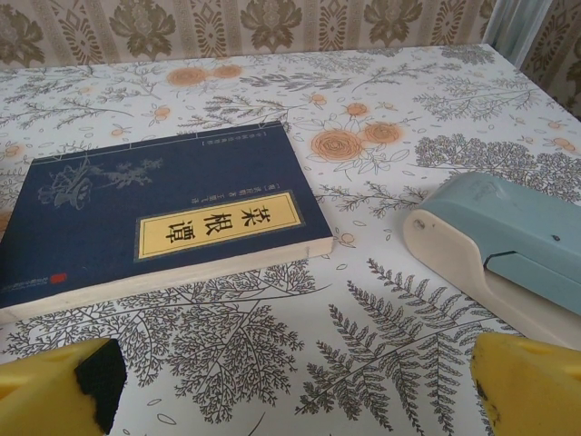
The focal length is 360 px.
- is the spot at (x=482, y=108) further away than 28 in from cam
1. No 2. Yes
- 1. No
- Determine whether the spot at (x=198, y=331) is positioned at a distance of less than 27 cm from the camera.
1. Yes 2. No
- 1. Yes
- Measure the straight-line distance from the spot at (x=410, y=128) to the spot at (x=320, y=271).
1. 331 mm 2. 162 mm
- 2. 162 mm
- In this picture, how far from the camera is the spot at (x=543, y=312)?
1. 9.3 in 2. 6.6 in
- 2. 6.6 in
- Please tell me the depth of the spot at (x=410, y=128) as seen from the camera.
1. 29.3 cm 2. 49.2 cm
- 1. 29.3 cm
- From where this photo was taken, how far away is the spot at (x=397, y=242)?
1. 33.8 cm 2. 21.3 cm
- 2. 21.3 cm
